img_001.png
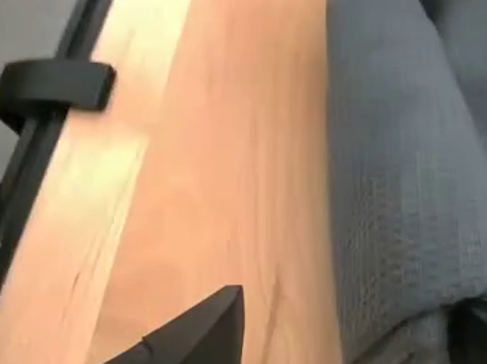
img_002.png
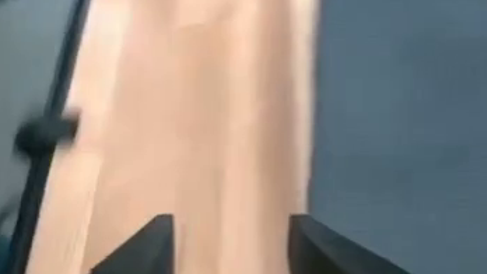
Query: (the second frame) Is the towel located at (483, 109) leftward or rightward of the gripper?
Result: right
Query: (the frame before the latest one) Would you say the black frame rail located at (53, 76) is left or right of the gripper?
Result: left
